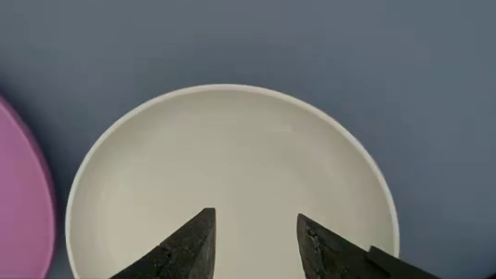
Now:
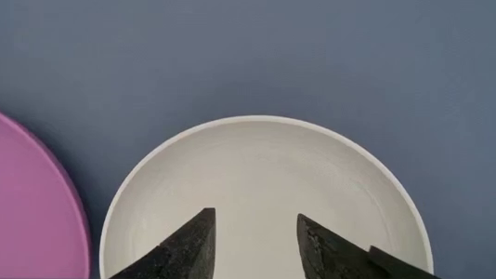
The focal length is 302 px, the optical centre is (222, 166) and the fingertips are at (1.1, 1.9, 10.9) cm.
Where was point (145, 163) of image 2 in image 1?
[117, 127]
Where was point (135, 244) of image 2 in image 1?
[103, 219]
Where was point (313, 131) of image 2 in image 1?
[303, 110]
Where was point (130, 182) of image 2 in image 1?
[99, 149]
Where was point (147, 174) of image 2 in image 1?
[118, 140]
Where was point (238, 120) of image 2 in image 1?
[223, 88]
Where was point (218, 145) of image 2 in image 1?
[199, 116]
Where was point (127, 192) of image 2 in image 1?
[96, 160]
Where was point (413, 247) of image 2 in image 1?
[384, 237]
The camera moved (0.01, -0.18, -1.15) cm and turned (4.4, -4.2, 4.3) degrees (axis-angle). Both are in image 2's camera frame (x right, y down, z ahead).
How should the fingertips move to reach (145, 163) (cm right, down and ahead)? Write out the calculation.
Same point in image 1: (117, 127)
Lens distortion: small
Corrected for the turn = (117, 127) rotated by (-4.4, 4.2, -4.3) degrees = (140, 158)
Shift in x = 140 − 145 = -5 px, too small to triangulate
Depth ≈ 17.9 cm
Right of the camera = (x − centre x) × depth / focal length = (145 − 222) × 17.9 / 302 = -4.6 cm
Down from the camera = (y − centre y) × depth / focal length = (163 − 166) × 17.9 / 302 = -0.2 cm
From the fingertips = (right, down, depth) − fingertips = (-4.6, -0.2, 17.9) − (1.1, 1.9, 10.9) = (-5.7, -2.1, 7.0) cm
If I closed now, would that point be between the fingertips? no
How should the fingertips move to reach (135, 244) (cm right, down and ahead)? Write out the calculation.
Same point in image 1: (103, 219)
Lens distortion: small
Corrected for the turn = (103, 219) rotated by (-4.4, 4.2, -4.3) degrees = (131, 250)
Shift in y = 250 − 244 = 6 px, too small to triangulate
Depth ≈ 21.0 cm
Right of the camera = (x − centre x) × depth / focal length = (135 − 222) × 21.0 / 302 = -6.0 cm
Down from the camera = (y − centre y) × depth / focal length = (244 − 166) × 21.0 / 302 = 5.4 cm
From the fingertips = (right, down, depth) − fingertips = (-6.0, 5.4, 21.0) − (1.1, 1.9, 10.9) = (-7.1, 3.5, 10.1) cm
If I closed now, would that point be between the fingertips? no
